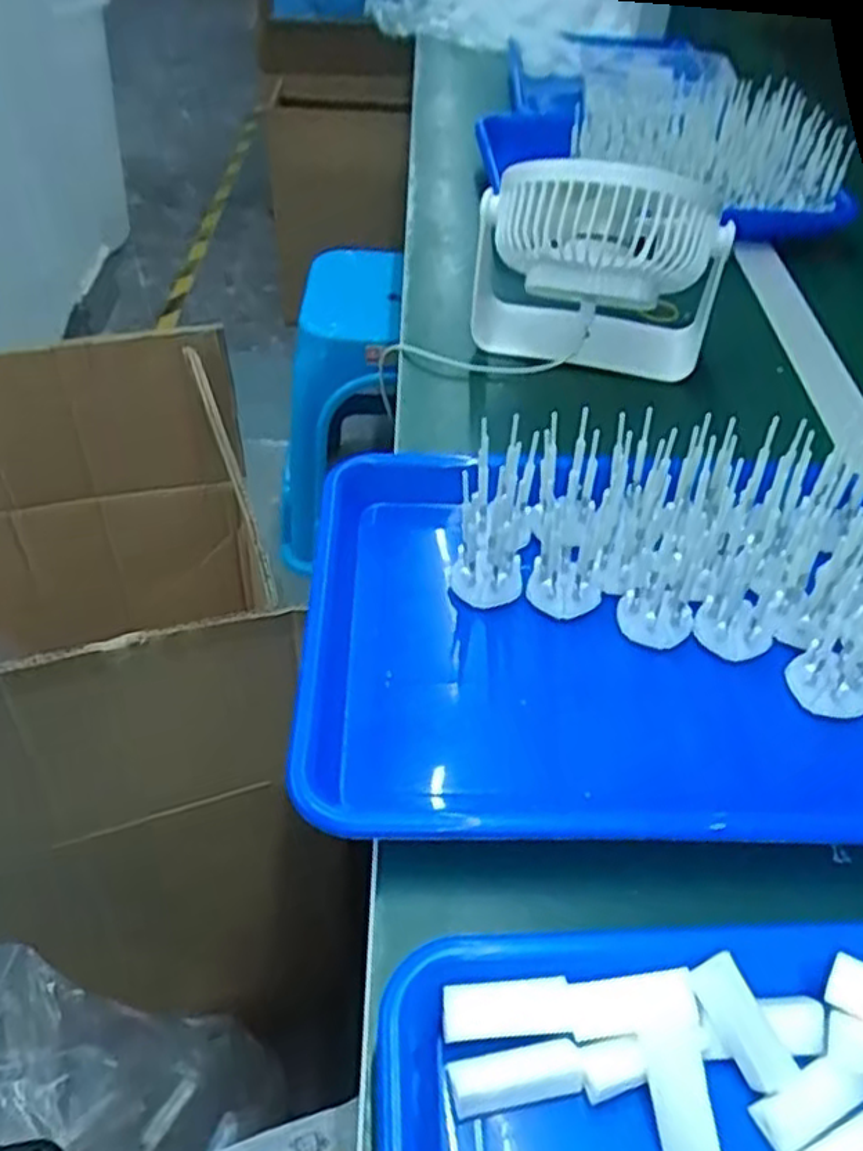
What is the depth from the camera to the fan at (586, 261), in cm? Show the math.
Edge pixels: (477, 243), (720, 283)
Real size across the line of sight ≈ 17.5 cm
Size in pixels = sqrt((720 - 477)^2 + (283 - 243)^2) = 246 px
Focal length ≈ 880 px
Distance from the camera = focal length * real size / size in pixels = 880 * 17.5 / 246 = 62.6 cm
